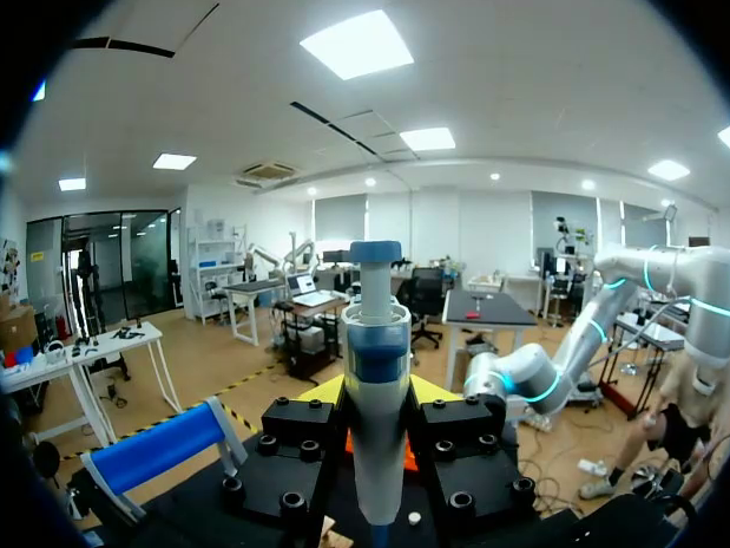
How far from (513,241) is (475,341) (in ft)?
10.053

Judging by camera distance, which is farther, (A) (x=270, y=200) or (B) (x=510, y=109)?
(A) (x=270, y=200)

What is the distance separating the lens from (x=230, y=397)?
1809mm

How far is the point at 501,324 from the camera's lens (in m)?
1.541

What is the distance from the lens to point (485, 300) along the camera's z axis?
2.224m

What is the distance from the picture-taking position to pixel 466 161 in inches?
126.39

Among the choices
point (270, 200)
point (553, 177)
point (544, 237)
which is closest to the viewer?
point (553, 177)

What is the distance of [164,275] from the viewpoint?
4374mm

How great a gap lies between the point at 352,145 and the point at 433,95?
1541 millimetres

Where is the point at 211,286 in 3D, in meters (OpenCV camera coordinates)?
(-2.732, 0.193, 3.865)

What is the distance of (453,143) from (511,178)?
5.755 feet

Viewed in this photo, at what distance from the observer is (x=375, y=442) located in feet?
0.361

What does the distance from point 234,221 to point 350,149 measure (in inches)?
115.39

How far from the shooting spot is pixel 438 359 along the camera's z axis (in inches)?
103.23

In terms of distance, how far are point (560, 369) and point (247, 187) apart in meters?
5.734

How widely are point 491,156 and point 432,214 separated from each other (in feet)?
6.792

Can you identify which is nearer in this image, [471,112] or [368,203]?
[471,112]

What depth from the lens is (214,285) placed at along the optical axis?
12.894 ft

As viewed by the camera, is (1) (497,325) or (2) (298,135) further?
(2) (298,135)

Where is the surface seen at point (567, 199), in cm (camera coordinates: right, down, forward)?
(416.8, -162.3, 376.9)

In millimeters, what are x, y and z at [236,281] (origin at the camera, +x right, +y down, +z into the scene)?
(-2576, 133, 4560)

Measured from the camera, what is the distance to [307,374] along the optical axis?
2.337 metres

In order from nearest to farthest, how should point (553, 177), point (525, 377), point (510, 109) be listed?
1. point (525, 377)
2. point (510, 109)
3. point (553, 177)
